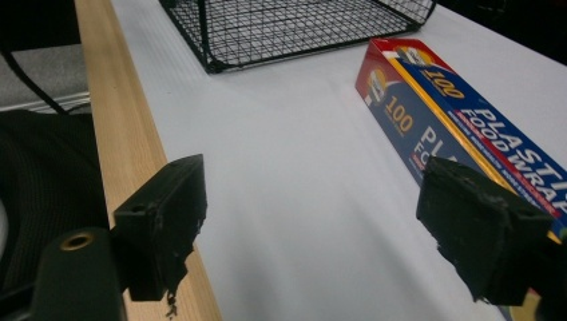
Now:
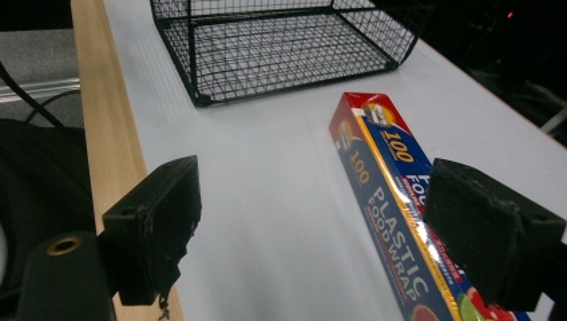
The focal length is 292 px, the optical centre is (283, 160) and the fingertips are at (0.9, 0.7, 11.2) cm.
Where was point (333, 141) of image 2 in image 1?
[362, 97]
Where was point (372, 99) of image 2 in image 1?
[404, 43]
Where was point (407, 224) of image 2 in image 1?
[472, 157]
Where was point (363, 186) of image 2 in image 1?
[405, 135]
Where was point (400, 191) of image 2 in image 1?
[457, 125]
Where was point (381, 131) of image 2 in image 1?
[421, 70]
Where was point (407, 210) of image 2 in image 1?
[469, 143]
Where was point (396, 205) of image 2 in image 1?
[454, 140]
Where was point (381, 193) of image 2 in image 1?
[432, 133]
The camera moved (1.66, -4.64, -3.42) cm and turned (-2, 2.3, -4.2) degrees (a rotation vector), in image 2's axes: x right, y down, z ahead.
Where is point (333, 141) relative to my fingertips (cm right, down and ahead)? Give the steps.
In image 1: (362, 97)
Lens distortion: small
With the camera's turn undone = (362, 97) rotated by (2, -2.3, 4.2) degrees = (355, 93)
Disparity in y = 93 - 141 = -48 px
Pixels from centre = 93 - 160 = -67 px
Depth = (focal length * move down - pixels from centre * move ahead) / disparity = (292 * (-4.64) - (-67) * (-3.42)) / (-48) = (-1354.88 - 229.14) / (-48) = -1584.02 / (-48) = 33.0 cm
Right of the camera = (x - centre x) * depth / focal length = (333 - 283) * 33.0 / 292 = 5.7 cm
Down from the camera = (y - centre y) * depth / focal length = (141 - 160) * 33.0 / 292 = -2.1 cm
From the fingertips = (right, down, depth) - fingertips = (5.7, -2.1, 33.0) - (0.9, 0.7, 11.2) = (4.8, -2.8, 21.8) cm
Between the fingers? no
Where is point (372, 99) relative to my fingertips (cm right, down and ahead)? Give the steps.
In image 1: (404, 43)
Lens distortion: small
With the camera's turn undone = (404, 43) rotated by (2, -2.3, 4.2) degrees = (401, 42)
Disparity in y = 42 - 99 = -57 px
Pixels from centre = 42 - 160 = -118 px
Depth = (focal length * move down - pixels from centre * move ahead) / disparity = (292 * (-4.64) - (-118) * (-3.42)) / (-57) = (-1354.88 - 403.56) / (-57) = -1758.44 / (-57) = 30.8 cm
Right of the camera = (x - centre x) * depth / focal length = (372 - 283) * 30.8 / 292 = 9.4 cm
Down from the camera = (y - centre y) * depth / focal length = (99 - 160) * 30.8 / 292 = -6.4 cm
From the fingertips = (right, down, depth) - fingertips = (9.4, -6.4, 30.8) - (0.9, 0.7, 11.2) = (8.5, -7.1, 19.6) cm
Between the fingers? no
